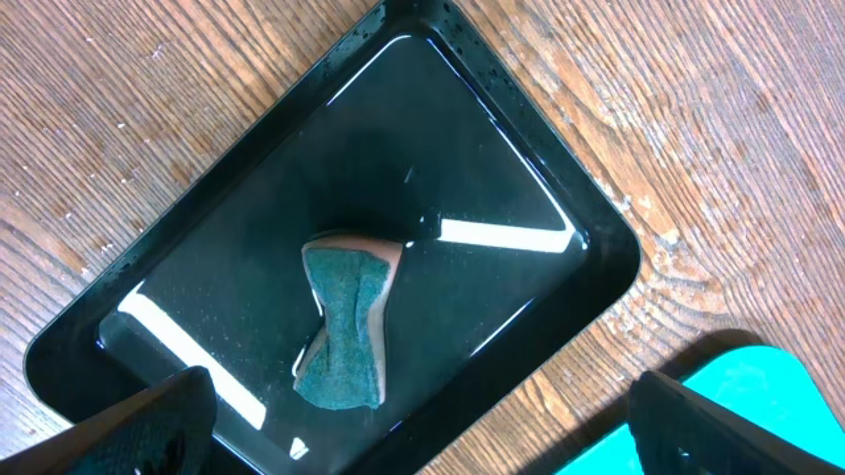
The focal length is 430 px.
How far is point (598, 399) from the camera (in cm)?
28.5
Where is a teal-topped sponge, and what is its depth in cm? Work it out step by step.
Location: (347, 323)
Edges: (341, 409), (352, 235)
Span in the image = √((352 − 341)² + (409 − 235)²) = 174 px
Physical span ≈ 9.5 cm
Distance = focal length × physical span ÷ span in the image = 430 × 9.5 ÷ 174 = 23.5 cm
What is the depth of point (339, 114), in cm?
22.8
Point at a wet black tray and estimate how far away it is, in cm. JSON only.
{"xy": [528, 172], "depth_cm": 24.4}
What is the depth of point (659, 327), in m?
0.279
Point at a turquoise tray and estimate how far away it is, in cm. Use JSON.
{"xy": [778, 391], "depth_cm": 29.2}
